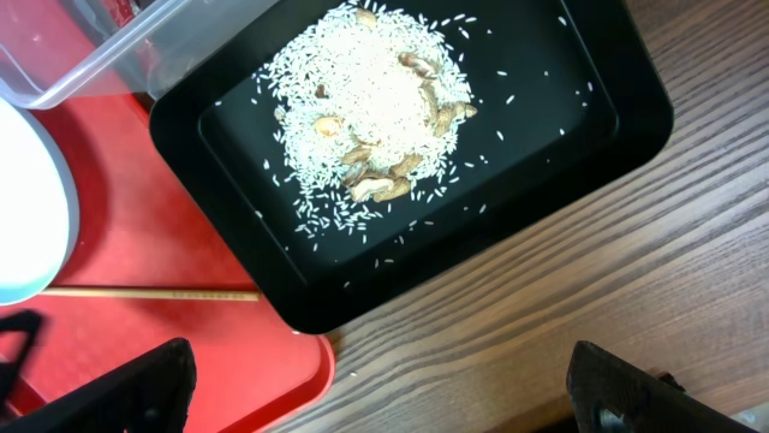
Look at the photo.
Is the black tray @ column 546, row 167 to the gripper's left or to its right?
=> Right, no doubt.
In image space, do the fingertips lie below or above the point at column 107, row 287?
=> In the shot, the fingertips are below the point at column 107, row 287.
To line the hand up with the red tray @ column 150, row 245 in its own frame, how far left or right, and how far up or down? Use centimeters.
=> You'd move 18.5 centimeters to the left and 7.9 centimeters down.
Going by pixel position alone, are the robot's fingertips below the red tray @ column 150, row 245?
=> Yes.
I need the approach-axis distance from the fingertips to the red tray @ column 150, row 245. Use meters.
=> I'd say 0.199 meters.
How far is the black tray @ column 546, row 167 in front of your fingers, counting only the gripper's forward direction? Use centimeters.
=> The black tray @ column 546, row 167 is 18.1 centimeters ahead.
